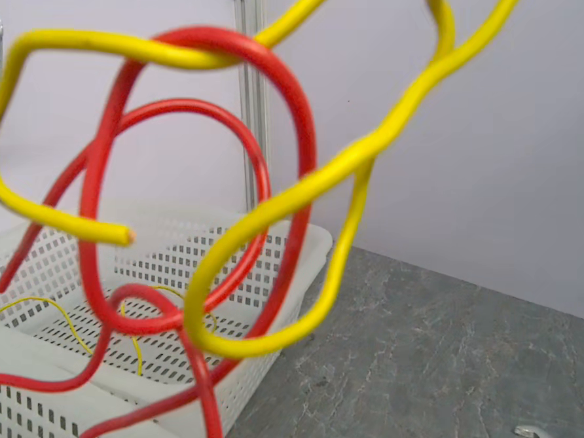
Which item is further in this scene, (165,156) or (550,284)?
(165,156)

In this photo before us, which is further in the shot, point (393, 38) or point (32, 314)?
point (393, 38)

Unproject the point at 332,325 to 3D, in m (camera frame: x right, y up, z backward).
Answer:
(0.041, -0.109, -0.492)

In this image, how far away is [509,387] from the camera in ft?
1.35

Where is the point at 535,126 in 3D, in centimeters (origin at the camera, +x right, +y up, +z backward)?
(27.0, 9.8, -55.2)

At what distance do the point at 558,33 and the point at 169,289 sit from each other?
1.651 feet

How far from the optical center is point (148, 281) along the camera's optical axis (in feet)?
1.78

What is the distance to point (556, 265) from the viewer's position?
1.890 feet

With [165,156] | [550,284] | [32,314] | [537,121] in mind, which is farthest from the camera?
[165,156]

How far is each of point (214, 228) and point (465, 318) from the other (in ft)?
0.94

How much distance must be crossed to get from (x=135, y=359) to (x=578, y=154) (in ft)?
1.70

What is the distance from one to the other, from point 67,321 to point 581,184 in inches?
23.39

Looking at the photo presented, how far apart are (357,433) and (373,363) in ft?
0.28

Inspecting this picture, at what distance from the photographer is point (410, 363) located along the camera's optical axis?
0.44 metres

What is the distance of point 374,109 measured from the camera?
66.4 cm

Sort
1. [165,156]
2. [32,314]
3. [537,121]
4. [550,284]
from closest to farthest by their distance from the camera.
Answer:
[32,314]
[537,121]
[550,284]
[165,156]

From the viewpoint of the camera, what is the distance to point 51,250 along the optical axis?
1.642 feet

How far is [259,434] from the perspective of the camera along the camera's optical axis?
0.35 meters

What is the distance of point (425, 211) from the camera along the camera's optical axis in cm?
65.9

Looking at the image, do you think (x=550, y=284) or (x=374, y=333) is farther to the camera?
(x=550, y=284)

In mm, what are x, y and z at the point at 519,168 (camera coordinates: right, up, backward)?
(263, 55, -572)

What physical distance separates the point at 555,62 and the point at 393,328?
0.32 m

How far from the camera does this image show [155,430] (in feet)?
0.71
